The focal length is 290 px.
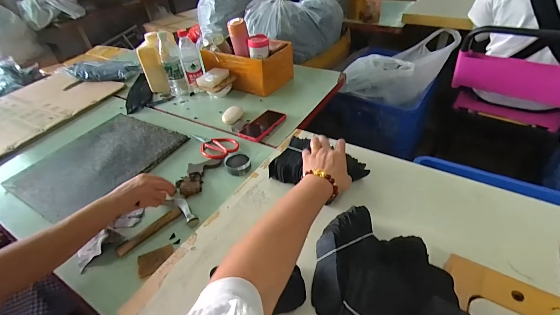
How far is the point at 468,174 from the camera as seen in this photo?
88.1cm

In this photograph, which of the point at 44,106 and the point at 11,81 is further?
the point at 11,81

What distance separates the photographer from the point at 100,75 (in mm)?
1243

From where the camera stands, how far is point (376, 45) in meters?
1.70

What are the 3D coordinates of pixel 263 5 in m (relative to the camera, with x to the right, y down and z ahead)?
(-0.081, -0.743, 1.407)

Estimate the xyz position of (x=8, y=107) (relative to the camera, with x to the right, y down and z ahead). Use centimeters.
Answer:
(-106.1, -19.6, 112.5)

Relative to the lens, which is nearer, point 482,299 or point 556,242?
point 482,299

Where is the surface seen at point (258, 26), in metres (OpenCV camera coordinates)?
(-0.101, -0.610, 1.347)

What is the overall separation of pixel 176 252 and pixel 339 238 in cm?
29.1

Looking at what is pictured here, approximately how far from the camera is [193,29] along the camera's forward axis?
205.3 cm

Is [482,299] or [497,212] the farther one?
[497,212]

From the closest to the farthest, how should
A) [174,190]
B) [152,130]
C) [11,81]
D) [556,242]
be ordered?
[556,242]
[174,190]
[152,130]
[11,81]

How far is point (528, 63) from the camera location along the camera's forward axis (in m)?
1.04

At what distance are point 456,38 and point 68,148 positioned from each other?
170.3 cm

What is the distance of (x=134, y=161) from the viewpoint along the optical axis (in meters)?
0.80

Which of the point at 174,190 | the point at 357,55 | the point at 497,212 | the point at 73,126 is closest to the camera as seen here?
the point at 497,212

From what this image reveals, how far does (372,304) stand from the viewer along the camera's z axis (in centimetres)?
35.2

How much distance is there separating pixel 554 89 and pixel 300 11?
102.4cm

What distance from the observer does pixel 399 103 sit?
1.22 m

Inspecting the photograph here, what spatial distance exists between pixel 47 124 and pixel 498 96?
1.75 metres

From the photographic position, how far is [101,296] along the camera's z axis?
22.07 inches

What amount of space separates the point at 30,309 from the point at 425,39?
1.83m

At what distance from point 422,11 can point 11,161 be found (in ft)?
7.03
